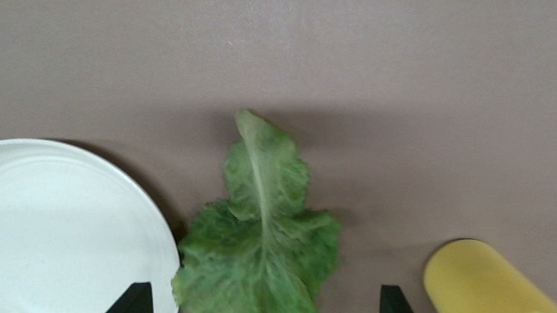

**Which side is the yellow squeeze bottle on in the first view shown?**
right

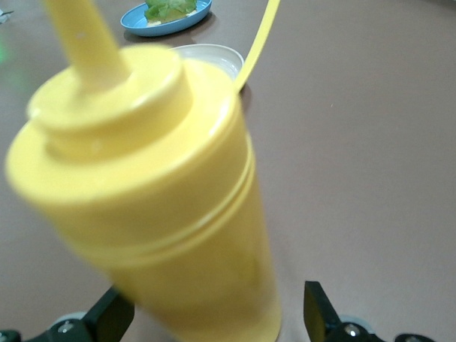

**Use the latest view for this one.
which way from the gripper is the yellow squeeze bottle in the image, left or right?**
left

